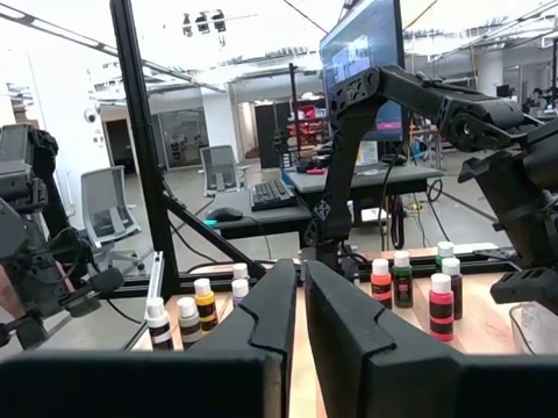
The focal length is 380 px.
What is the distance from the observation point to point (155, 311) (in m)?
0.603

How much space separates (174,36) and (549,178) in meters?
5.400

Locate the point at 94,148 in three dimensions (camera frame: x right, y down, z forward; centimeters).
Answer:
(-180.7, -59.7, 365.0)

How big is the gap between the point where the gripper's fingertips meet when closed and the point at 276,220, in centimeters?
110.4

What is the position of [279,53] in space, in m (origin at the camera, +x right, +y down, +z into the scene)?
(0.003, -2.097, 5.145)

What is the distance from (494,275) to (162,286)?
0.716 m

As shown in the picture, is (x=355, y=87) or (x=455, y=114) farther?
(x=355, y=87)

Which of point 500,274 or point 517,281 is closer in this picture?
point 517,281

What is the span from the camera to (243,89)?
5.274 metres

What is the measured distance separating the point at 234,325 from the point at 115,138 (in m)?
5.288

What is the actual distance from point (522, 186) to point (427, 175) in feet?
2.901

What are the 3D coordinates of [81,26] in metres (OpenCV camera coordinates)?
(-2.047, -1.900, 3.852)

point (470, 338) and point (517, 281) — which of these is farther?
point (470, 338)

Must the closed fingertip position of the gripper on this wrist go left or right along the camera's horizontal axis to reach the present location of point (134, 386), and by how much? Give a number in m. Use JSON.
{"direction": "left", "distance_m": 0.020}

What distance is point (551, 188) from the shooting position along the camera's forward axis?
39.5 centimetres

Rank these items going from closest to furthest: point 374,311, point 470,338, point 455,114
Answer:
point 374,311 < point 455,114 < point 470,338

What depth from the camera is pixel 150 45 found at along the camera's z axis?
5.001m

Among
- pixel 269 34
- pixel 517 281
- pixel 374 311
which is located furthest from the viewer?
pixel 269 34

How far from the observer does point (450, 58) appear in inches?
205.29

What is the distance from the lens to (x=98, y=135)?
3.657 metres

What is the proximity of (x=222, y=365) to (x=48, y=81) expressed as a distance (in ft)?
13.799

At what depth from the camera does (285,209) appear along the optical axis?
1.295 meters

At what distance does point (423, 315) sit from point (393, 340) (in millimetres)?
680

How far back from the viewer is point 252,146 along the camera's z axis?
5.404 meters

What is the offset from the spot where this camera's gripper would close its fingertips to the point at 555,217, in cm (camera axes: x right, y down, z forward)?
(28.3, -1.0, 29.8)

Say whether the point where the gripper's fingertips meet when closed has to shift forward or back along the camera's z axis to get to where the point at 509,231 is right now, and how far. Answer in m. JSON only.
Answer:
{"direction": "forward", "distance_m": 0.324}

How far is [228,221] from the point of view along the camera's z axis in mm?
1237
